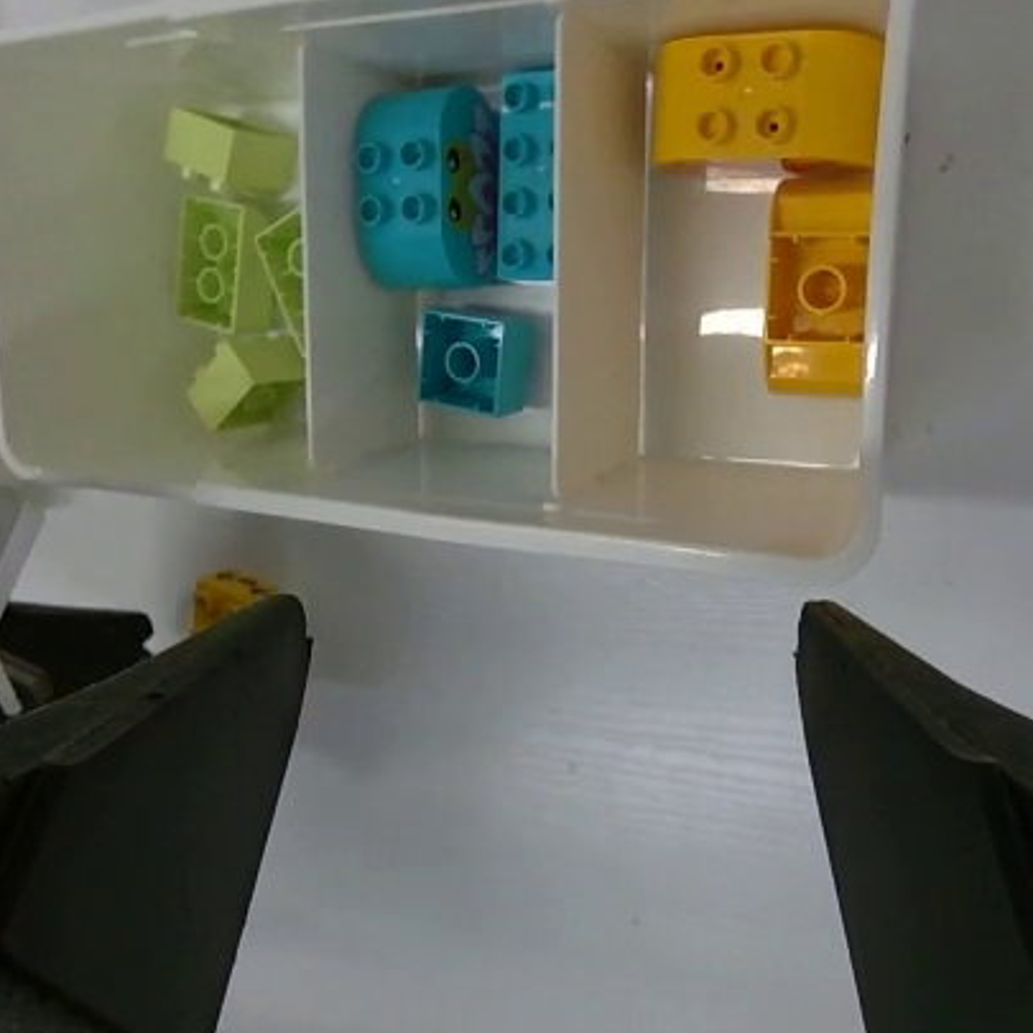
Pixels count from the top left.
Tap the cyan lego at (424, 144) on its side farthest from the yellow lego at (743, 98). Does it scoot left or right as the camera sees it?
right
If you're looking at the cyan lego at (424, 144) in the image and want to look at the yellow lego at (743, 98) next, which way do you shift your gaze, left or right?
right
